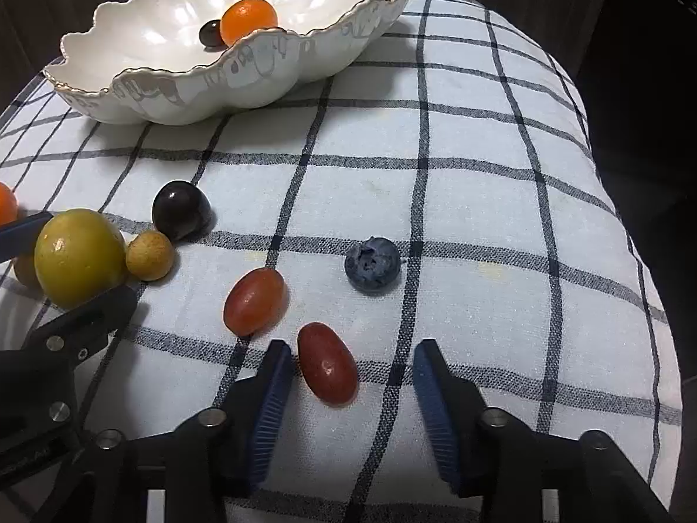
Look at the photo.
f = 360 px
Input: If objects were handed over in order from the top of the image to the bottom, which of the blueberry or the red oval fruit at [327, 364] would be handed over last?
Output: the red oval fruit
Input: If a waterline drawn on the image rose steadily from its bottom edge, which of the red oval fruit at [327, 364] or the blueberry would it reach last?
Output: the blueberry
